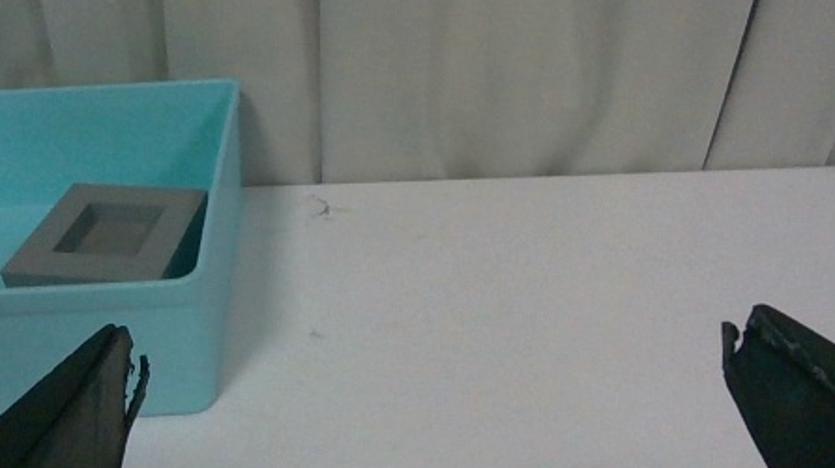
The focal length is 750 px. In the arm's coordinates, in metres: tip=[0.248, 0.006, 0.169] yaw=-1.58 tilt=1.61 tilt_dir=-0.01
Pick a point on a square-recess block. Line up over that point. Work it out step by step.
Square-recess block: pixel (107, 234)
Going straight down, the gripper lands: below the image
Offset right in the image ≈ -0.157 m
Offset up in the image ≈ 0.296 m
Image right, in the arm's axes = (cos(yaw), sin(yaw)) = (cos(-1.58), sin(-1.58)) = (-0.009, -1.000)
Image up, in the arm's axes = (-sin(yaw), cos(yaw)) = (1.000, -0.009)
Move = offset right × image right + offset up × image up = -0.157 × (-0.009, -1.000) + 0.296 × (1.000, -0.009) = (0.297, 0.154) m
Goal = tip + move = (0.248, 0.006) + (0.297, 0.154) = (0.545, 0.160) m
Length of the move = √(0.297² + 0.154²) = 0.335 m
Lined up before moving (within 0.02 m)? 0.335 ≥ 0.02, so no
